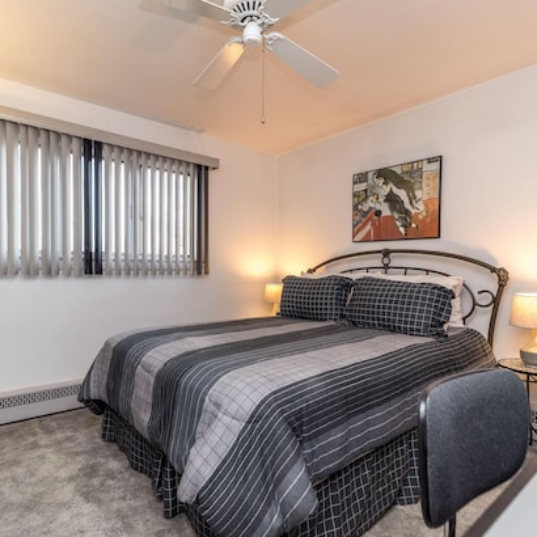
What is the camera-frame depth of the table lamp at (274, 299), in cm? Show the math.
Opposite edges: (274, 282), (271, 314)
True size across the line of sight ≈ 35.8 cm
Size in pixels = sqrt((274 - 271)^2 + (314 - 282)^2) = 32 px
Focal length ≈ 360 px
Distance from the camera = focal length * true size / size in pixels = 360 * 35.8 / 32 = 402.7 cm
